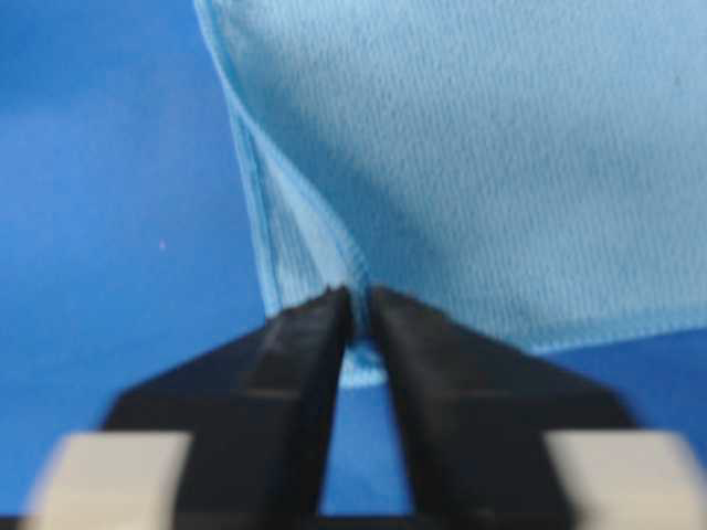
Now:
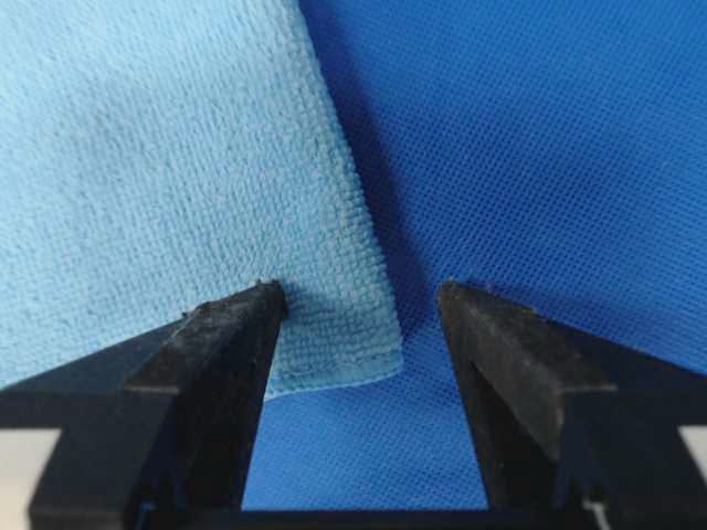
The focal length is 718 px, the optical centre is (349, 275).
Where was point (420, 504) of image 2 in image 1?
out of view
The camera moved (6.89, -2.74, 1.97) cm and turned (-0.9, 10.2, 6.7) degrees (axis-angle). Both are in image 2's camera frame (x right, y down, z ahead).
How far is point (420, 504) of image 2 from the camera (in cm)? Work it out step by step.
In image 1: out of view, so can't triangulate
Estimated depth ≈ 17.7 cm
